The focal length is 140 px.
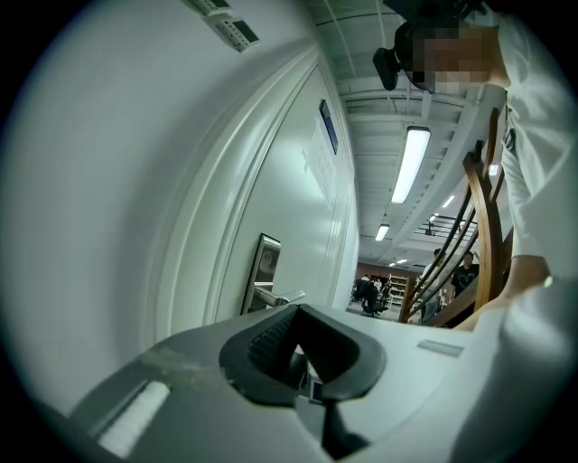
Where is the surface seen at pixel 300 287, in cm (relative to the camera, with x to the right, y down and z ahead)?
(3.4, 20.4, 49.3)

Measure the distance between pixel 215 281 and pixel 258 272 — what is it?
0.09 metres

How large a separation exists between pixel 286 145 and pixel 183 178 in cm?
26.9

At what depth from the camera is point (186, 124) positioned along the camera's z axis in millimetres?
117

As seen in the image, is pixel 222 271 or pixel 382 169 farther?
pixel 382 169

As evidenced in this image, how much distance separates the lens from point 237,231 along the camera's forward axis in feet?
0.74

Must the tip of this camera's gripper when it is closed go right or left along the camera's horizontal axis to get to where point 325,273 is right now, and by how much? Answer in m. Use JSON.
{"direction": "right", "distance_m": 0.190}

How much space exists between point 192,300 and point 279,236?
0.23 meters

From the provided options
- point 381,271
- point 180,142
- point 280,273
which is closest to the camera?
point 180,142

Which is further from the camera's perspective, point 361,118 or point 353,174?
point 353,174

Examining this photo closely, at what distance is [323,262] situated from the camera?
697 mm

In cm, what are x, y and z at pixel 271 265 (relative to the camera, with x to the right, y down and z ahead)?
(-4.5, 7.3, 30.1)

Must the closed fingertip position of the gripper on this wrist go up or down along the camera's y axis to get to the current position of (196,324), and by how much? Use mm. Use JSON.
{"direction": "down", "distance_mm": 85}

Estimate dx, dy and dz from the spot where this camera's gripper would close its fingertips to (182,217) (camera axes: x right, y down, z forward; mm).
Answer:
(-136, -72, 26)

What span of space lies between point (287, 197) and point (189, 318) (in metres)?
0.32

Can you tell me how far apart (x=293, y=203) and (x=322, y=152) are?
321mm

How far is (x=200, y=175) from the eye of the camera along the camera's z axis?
14.7 centimetres

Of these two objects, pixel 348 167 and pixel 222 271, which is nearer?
pixel 222 271

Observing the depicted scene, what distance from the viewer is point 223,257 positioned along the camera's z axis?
20.3 centimetres

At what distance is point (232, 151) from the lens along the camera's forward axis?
0.590ft

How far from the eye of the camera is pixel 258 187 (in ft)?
0.84

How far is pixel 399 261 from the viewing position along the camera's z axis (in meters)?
3.83

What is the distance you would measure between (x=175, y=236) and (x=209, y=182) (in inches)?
3.15

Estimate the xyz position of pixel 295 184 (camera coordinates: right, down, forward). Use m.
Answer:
(0.013, -0.140, 0.376)

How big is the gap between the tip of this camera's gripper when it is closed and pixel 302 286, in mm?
425

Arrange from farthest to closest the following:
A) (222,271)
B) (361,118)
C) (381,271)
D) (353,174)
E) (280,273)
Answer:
(381,271) → (353,174) → (361,118) → (280,273) → (222,271)

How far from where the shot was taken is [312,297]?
0.63 meters
